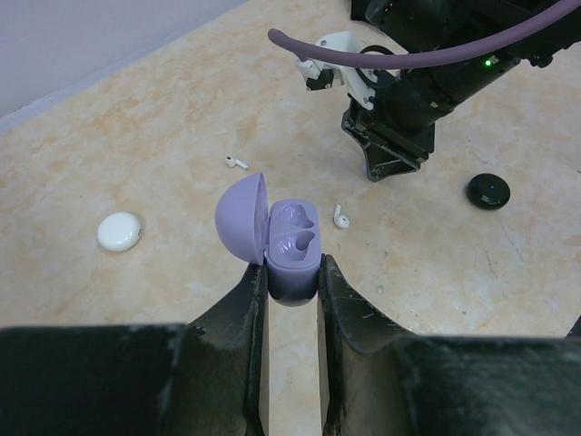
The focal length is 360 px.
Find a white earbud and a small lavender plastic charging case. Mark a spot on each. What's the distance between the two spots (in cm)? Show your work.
White earbud: pixel (341, 222), depth ≈ 42.1 cm
Small lavender plastic charging case: pixel (287, 233), depth ≈ 13.5 cm
Difference in the image plane ≈ 5.8 cm
Depth difference = 42.1 - 13.5 = 28.6 cm
Total distance = √(difference in the image plane² + depth difference²) = √(5.8² + 28.6²) = 29.2 cm
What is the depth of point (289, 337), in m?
0.366
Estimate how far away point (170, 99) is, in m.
0.542
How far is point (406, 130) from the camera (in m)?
0.350
